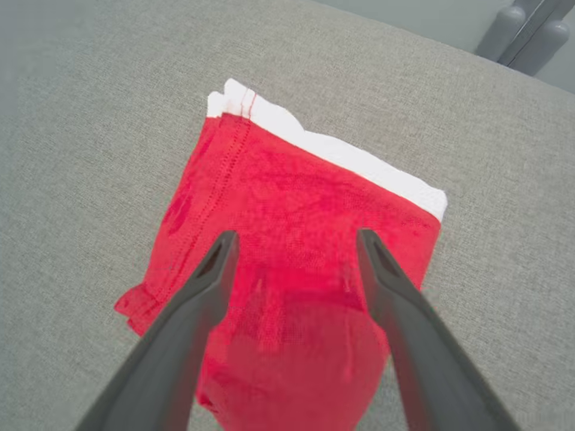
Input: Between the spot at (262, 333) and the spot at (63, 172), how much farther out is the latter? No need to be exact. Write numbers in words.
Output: seventy-seven millimetres
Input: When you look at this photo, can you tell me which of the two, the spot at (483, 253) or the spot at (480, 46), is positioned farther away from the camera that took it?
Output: the spot at (480, 46)
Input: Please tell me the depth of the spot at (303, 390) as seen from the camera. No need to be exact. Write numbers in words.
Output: one hundred fifty-two millimetres
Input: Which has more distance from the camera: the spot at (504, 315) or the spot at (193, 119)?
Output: the spot at (193, 119)
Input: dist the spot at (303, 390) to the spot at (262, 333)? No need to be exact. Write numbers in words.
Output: thirty-five millimetres
